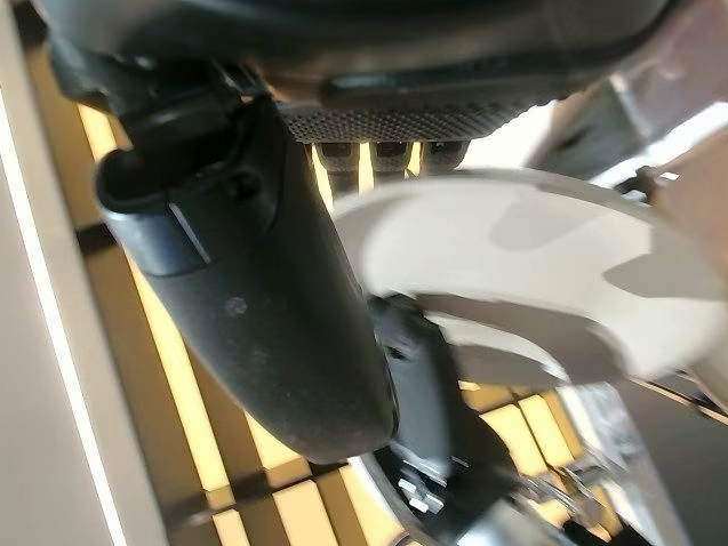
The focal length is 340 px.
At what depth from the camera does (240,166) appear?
48mm

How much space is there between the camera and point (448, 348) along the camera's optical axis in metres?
0.193

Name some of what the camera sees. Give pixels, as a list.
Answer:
- plate (513, 262)

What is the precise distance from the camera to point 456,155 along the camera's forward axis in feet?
0.396

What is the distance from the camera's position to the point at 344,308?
0.070m

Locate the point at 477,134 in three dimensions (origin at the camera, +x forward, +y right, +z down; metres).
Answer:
(0.078, 0.025, -0.031)

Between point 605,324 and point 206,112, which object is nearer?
point 206,112

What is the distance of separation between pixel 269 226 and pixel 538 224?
0.456 feet

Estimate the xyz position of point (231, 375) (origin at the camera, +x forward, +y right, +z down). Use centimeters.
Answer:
(6.9, -2.7, 2.1)

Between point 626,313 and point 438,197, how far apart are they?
13.1 centimetres

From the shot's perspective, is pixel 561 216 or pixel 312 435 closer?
pixel 312 435

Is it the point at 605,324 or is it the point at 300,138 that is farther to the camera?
the point at 605,324

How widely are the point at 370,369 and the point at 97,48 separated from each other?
0.237ft

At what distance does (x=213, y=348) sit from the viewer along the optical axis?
0.064 m

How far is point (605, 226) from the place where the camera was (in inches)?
5.90

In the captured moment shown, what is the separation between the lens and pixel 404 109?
0.198 feet

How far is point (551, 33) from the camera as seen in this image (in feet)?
0.152

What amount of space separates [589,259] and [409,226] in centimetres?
8.9
